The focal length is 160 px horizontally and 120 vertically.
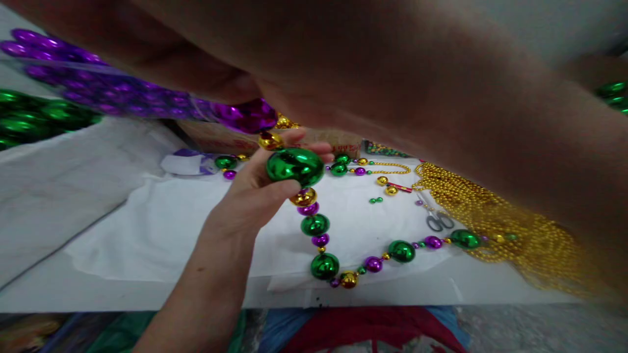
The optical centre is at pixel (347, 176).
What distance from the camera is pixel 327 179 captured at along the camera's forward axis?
52.0cm

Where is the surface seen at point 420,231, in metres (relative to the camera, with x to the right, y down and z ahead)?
(0.192, 0.191, 0.414)

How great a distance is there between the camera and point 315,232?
0.990 ft

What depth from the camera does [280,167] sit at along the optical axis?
0.144 m

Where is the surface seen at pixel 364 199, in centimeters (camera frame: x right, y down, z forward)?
(5.3, 8.9, 47.0)

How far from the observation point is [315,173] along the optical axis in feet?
0.526

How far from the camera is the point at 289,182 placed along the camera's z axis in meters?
0.126

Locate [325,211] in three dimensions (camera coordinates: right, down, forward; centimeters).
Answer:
(-5.9, 13.2, 44.4)

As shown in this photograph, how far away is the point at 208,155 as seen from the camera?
49.7 centimetres

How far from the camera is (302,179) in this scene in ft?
0.510

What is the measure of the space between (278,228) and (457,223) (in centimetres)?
45.6

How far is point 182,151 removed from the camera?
0.504m

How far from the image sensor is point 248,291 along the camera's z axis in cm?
30.6

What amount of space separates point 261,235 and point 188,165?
35.4 centimetres
